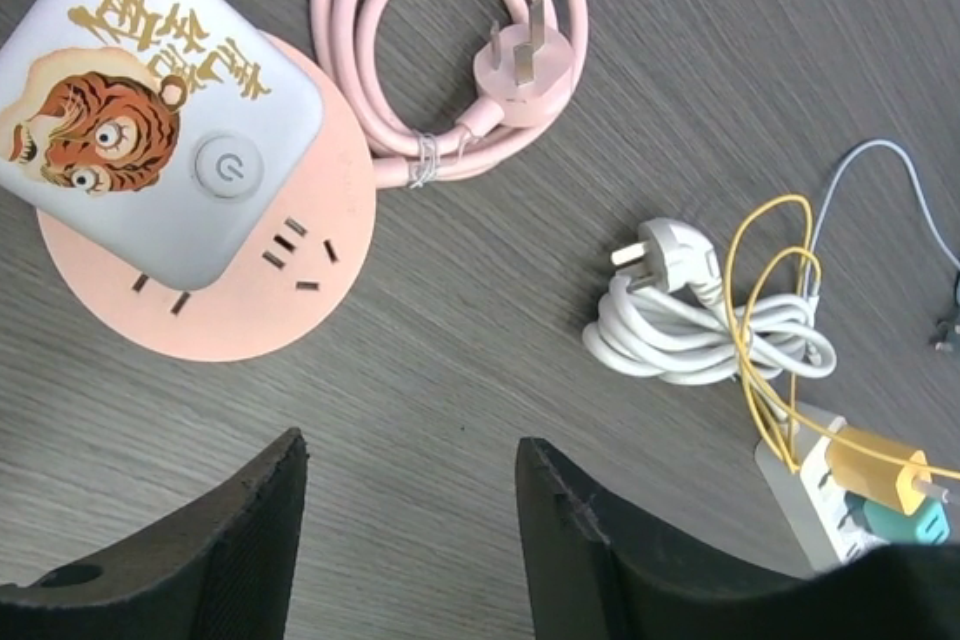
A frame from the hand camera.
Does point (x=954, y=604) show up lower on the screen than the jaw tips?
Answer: yes
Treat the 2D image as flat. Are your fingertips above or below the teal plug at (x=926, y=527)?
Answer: above
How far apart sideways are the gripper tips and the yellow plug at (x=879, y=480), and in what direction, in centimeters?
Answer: right 26 centimeters
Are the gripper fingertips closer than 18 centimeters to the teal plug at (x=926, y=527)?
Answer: no
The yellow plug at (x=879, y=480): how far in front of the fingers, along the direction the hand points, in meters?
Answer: 0.11 meters
